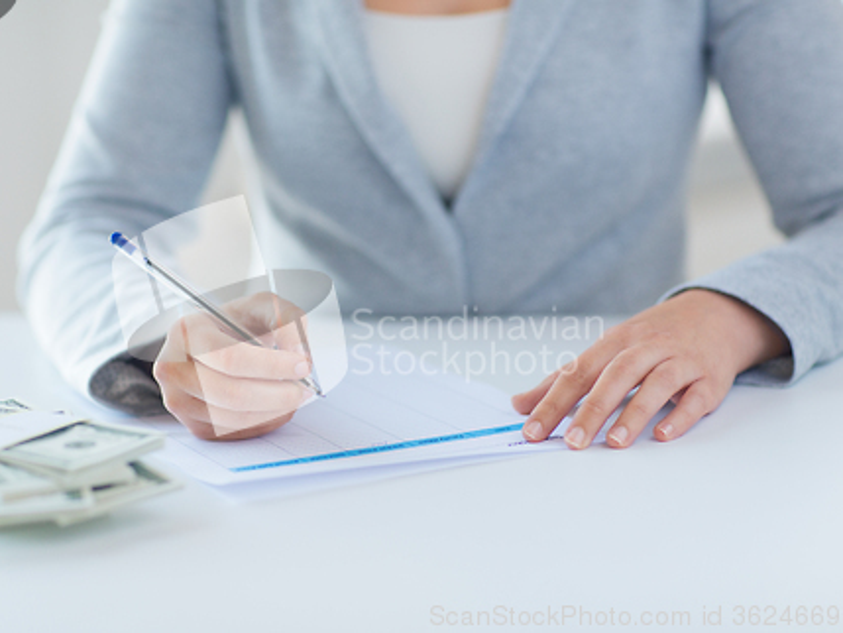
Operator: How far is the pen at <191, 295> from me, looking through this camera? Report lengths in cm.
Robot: 59.9
